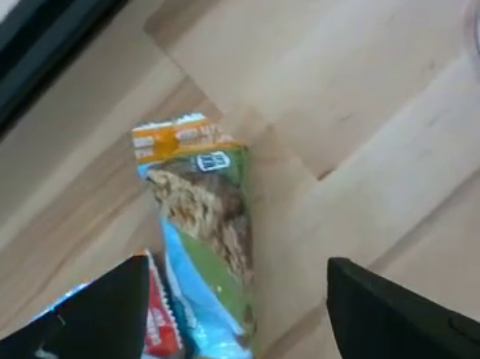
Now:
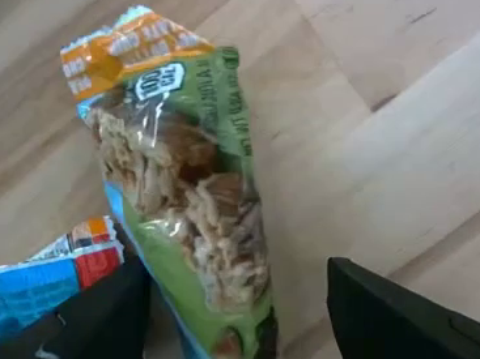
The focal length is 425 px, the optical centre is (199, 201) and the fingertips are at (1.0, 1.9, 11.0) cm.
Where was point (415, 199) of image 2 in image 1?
[352, 235]
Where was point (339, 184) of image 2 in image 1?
[300, 229]
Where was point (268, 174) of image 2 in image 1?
[255, 224]
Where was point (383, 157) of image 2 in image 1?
[329, 209]
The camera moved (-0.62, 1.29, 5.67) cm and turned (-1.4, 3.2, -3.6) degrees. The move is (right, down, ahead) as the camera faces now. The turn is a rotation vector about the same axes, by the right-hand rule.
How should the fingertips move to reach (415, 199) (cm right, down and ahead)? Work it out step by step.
Match in image 1: (352, 235)
Lens distortion: small
Without the rotation = (352, 235) rotated by (1.4, -3.2, 3.6) degrees = (323, 233)
Disparity in x = 323 − 415 = -92 px
Pixels from centre = 323 − 199 = 124 px
Depth = (focal length × move right − pixels from centre × move ahead) / disparity = (425 × (-0.62) − 124 × 5.67) / (-92) = (-263.5 − 703.08) / (-92) = -966.58 / (-92) = 10.5 cm
Right of the camera = (x − centre x) × depth / focal length = (415 − 199) × 10.5 / 425 = 5.3 cm
Down from the camera = (y − centre y) × depth / focal length = (199 − 201) × 10.5 / 425 = 0.0 cm
Offset = (right, down, depth) − fingertips = (5.3, 0.0, 10.5) − (1.0, 1.9, 11.0) = (4.3, -1.9, -0.5) cm
Between the fingers? no
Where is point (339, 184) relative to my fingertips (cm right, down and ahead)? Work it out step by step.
Match in image 1: (300, 229)
Lens distortion: small
Without the rotation = (300, 229) rotated by (1.4, -3.2, 3.6) degrees = (274, 224)
Disparity in x = 274 − 339 = -65 px
Pixels from centre = 274 − 199 = 75 px
Depth = (focal length × move right − pixels from centre × move ahead) / disparity = (425 × (-0.62) − 75 × 5.67) / (-65) = (-263.5 − 425.25) / (-65) = -688.75 / (-65) = 10.6 cm
Right of the camera = (x − centre x) × depth / focal length = (339 − 199) × 10.6 / 425 = 3.5 cm
Down from the camera = (y − centre y) × depth / focal length = (184 − 201) × 10.6 / 425 = -0.4 cm
Offset = (right, down, depth) − fingertips = (3.5, -0.4, 10.6) − (1.0, 1.9, 11.0) = (2.5, -2.3, -0.4) cm
Between the fingers? no
